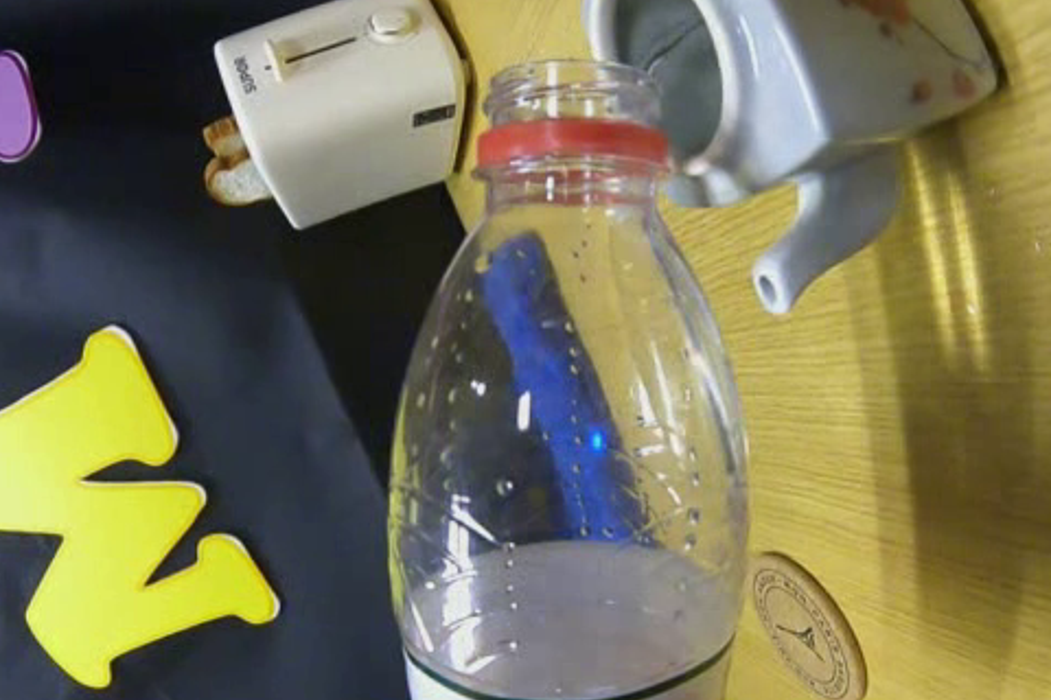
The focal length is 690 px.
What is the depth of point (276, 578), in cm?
59.0
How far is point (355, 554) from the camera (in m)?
0.60
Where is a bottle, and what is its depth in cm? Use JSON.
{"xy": [566, 493], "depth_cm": 8.9}
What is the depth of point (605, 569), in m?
0.09
